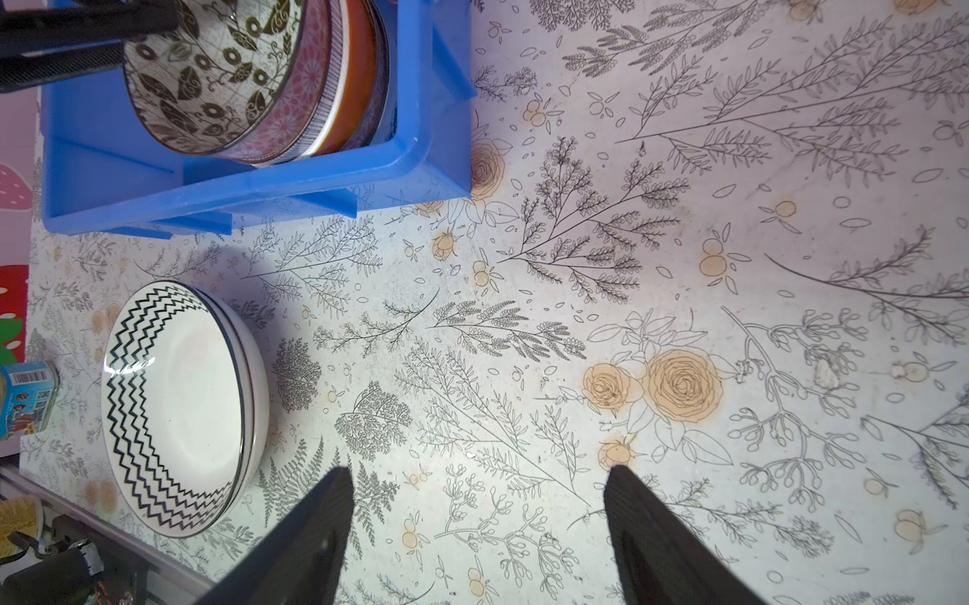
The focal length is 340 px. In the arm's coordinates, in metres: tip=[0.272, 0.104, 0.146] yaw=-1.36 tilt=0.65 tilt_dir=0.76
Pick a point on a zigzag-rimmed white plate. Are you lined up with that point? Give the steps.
Zigzag-rimmed white plate: pixel (173, 414)
Spot straight below the gripper: (552, 392)
Gap right in the picture ≈ -0.380 m
Gap up in the picture ≈ -0.043 m
Picture right, in the arm's axes = (cos(yaw), sin(yaw)) = (cos(-1.36), sin(-1.36)) = (0.209, -0.978)
Picture up, in the arm's axes = (-sin(yaw), cos(yaw)) = (0.978, 0.209)
Move = gap right · picture right + gap up · picture up = -0.380 · (0.209, -0.978) + (-0.043) · (0.978, 0.209) = (-0.121, 0.363) m
Target = tip + move = (0.272, 0.104) + (-0.121, 0.363) = (0.151, 0.467) m
Length of the move = √((-0.121)² + 0.363²) = 0.383 m
Lined up (within 0.02 m)? 0.383 ≥ 0.02, so no
